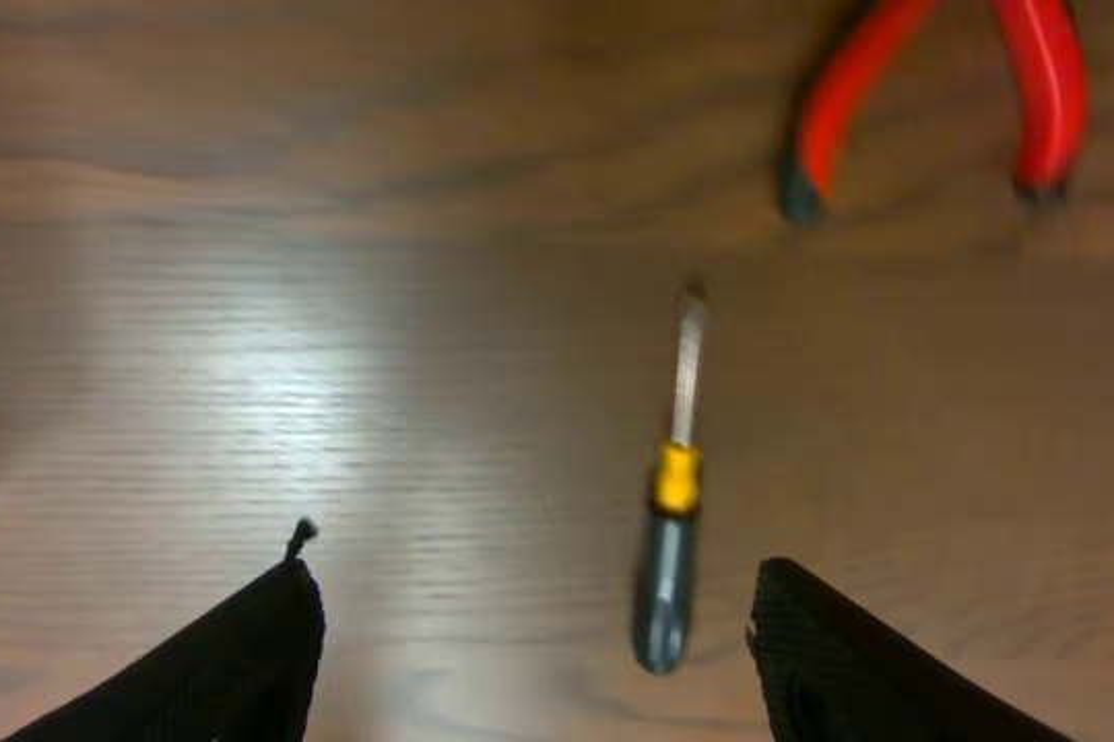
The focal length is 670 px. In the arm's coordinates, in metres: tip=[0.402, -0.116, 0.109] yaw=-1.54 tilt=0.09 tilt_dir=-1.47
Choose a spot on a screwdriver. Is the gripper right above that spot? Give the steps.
Screwdriver: at (665, 590)
Spot straight below the gripper: (497, 319)
Gap right in the image ≈ 0.056 m
Gap up in the image ≈ -0.098 m
Image right, in the arm's axes = (cos(yaw), sin(yaw)) = (cos(-1.54), sin(-1.54)) = (0.031, -1.000)
Image up, in the arm's axes = (-sin(yaw), cos(yaw)) = (1.000, 0.031)
Move = gap right × image right + gap up × image up = 0.056 × (0.031, -1.000) + (-0.098) × (1.000, 0.031) = (-0.096, -0.059) m
New position = tip + move = (0.402, -0.116) + (-0.096, -0.059) = (0.306, -0.175) m
Distance to move = √((-0.096)² + (-0.059)²) = 0.113 m
Lined up (within 0.02 m)? 0.113 ≥ 0.02, so no
